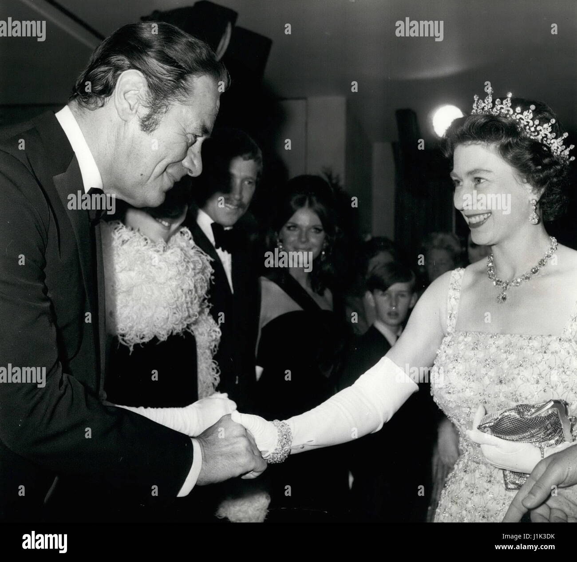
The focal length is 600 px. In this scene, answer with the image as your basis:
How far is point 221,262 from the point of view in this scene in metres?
2.42

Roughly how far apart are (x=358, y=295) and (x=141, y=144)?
2298 mm

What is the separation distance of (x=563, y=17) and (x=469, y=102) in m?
1.75

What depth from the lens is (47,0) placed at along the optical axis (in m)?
3.48

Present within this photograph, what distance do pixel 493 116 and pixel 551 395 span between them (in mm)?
769

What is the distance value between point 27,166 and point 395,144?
5984 mm

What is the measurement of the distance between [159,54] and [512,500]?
145 cm

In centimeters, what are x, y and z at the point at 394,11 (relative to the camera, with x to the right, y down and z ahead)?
(60, -151, 337)

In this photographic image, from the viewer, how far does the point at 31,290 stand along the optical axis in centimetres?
128

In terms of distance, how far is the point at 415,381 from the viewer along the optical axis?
181cm

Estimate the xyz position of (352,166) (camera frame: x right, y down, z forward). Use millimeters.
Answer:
(618, -1109, 5832)

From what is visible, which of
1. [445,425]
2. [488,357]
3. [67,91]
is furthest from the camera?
[67,91]

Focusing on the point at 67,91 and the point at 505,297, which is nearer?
the point at 505,297

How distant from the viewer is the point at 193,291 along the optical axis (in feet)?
6.61

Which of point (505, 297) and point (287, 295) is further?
point (287, 295)

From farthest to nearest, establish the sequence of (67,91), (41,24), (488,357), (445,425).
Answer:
(67,91), (41,24), (445,425), (488,357)

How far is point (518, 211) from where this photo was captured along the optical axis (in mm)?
1658

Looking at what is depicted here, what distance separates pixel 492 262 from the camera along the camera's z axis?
5.87 ft

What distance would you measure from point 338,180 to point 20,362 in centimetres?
357

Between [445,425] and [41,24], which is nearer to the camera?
[445,425]

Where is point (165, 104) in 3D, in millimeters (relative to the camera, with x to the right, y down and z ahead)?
(-317, -454, 1545)

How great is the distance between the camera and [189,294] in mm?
2002

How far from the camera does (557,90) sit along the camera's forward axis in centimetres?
495
